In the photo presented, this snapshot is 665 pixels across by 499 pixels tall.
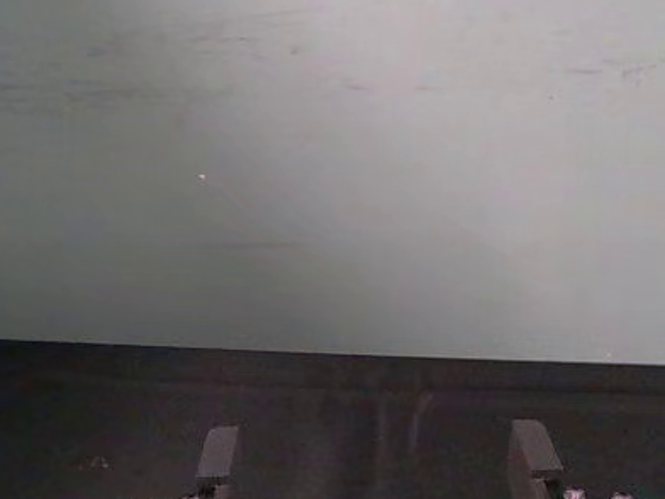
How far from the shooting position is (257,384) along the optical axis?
465 mm

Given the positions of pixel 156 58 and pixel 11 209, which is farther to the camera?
pixel 11 209

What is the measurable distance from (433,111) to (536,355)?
1.078 feet

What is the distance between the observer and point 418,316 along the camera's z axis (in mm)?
818

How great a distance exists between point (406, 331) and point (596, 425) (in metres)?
0.43

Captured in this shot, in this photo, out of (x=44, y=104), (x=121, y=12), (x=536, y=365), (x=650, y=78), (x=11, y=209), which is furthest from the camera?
(x=11, y=209)

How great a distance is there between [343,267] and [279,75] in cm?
24.0

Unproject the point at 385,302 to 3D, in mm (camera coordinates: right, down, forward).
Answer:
(65, 64, 817)

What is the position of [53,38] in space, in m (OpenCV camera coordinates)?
(-0.314, -0.238, 0.732)

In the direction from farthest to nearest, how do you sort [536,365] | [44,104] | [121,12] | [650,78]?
[44,104] → [121,12] → [650,78] → [536,365]

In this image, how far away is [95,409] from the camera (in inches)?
18.15

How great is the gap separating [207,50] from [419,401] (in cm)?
45.5

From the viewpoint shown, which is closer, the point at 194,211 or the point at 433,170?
the point at 433,170

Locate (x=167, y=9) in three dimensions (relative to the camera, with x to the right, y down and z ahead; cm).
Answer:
(-17.6, -25.6, 69.3)

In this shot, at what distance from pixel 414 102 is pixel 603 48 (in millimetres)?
189

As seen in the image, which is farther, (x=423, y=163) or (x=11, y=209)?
(x=11, y=209)

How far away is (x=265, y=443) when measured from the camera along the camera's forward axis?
0.42 meters

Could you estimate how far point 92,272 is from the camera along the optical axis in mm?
877

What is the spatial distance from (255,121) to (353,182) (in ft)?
0.42

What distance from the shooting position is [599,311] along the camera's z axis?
76.6cm

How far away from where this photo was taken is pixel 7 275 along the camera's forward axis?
0.91 metres

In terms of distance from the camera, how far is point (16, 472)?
1.389ft

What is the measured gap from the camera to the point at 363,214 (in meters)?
0.77
